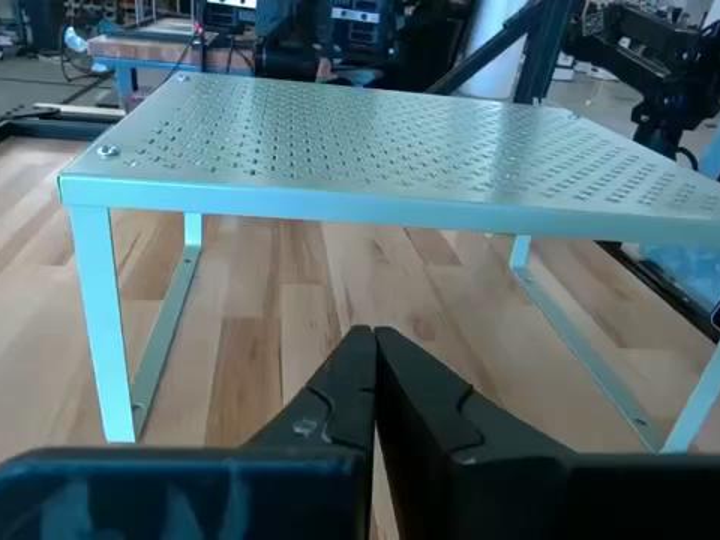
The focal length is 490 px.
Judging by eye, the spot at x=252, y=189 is 18.5 centimeters from the camera.
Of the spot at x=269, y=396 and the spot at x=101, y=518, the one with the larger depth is the spot at x=269, y=396.
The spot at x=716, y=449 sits 31.5 centimeters from the camera.
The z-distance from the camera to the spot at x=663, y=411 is 33.8 centimeters.
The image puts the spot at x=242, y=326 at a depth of 35.6 centimeters.
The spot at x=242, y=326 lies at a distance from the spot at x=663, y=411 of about 29.8 centimeters.
